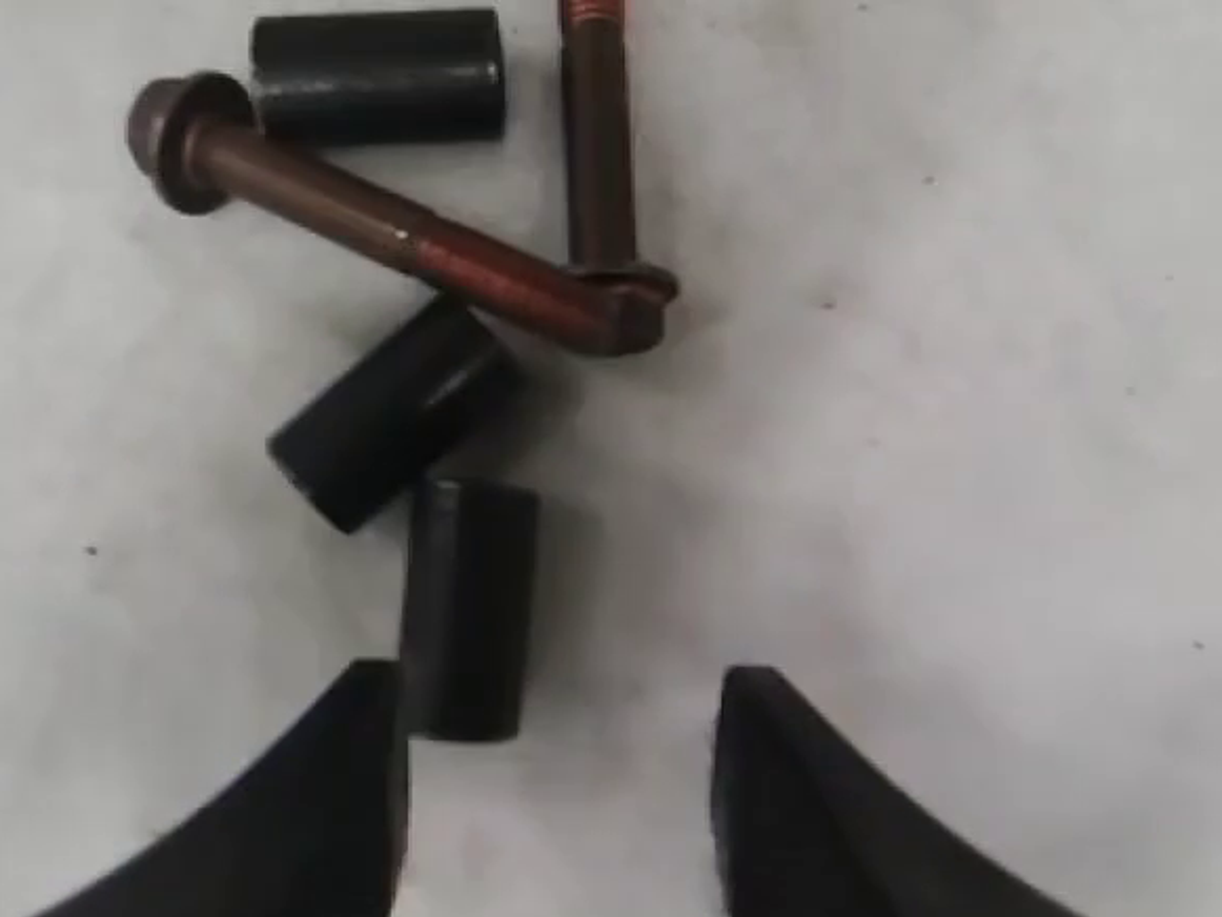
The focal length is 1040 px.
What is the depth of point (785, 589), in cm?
15.2
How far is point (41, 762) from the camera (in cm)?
15.5
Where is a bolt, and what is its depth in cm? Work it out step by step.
Pixel: (202, 152)
Endpoints: (133, 107), (607, 354)
Apparent span = sqrt((607 - 133)^2 + (354 - 107)^2) = 534 px
Actual span ≈ 7.5 cm
Depth = focal length * actual span / apparent span = 1040 * 7.5 / 534 = 14.6 cm
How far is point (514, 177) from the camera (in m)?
0.157
